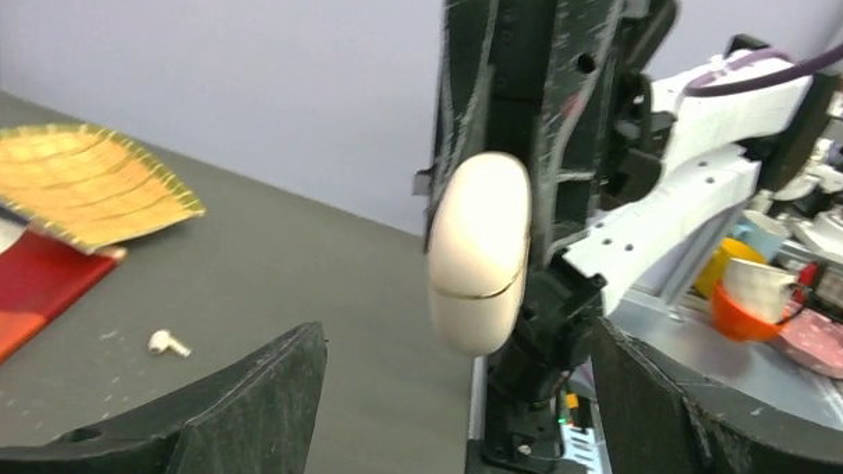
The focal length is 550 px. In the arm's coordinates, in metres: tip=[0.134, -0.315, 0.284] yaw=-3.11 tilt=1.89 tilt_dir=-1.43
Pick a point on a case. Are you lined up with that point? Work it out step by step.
Case: pixel (480, 254)
Spot straight below the gripper: (455, 334)
Gap right in the image ≈ -0.004 m
Gap up in the image ≈ -0.012 m, ignoring height (the point only appears above the landing spot because of the viewpoint)
Image right, in the arm's axes = (cos(yaw), sin(yaw)) = (cos(-3.11), sin(-3.11)) = (-1.000, -0.032)
Image up, in the arm's axes = (-sin(yaw), cos(yaw)) = (0.032, -1.000)
Move = gap right * image right + gap up * image up = -0.004 * (-1.000, -0.032) + (-0.012) * (0.032, -1.000) = (0.004, 0.012) m
New position = tip + move = (0.134, -0.315) + (0.004, 0.012) = (0.138, -0.303) m
Length of the move = sqrt(0.004^2 + 0.012^2) = 0.013 m
Lined up (within 0.02 m)? 0.013 < 0.02, so yes
